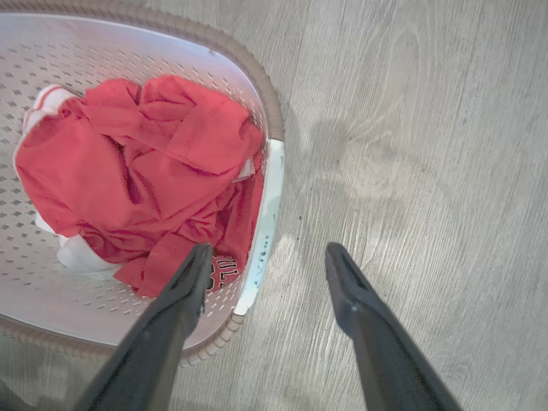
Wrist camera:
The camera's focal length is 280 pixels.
Question: depth from camera for the point at 445,264
Answer: 34.6 centimeters

Question: Where along the depth axis is the point at 455,28, counting from the camera?
Answer: 32.7 centimeters

Question: What's the spatial distance between the point at 334,52 and the point at 249,381?
Answer: 43.3 centimeters

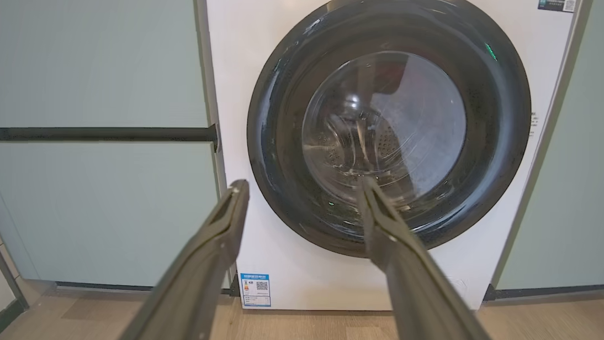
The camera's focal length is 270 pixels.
Question: depth from camera for the dark round door at 387,115
Answer: 49.9 centimeters

Question: Where along the depth axis is the point at 245,157, counting from the camera?
Answer: 52.1 centimeters

Question: What's the spatial distance between the point at 594,238 and the dark round door at 387,115?
Answer: 62.5 centimeters

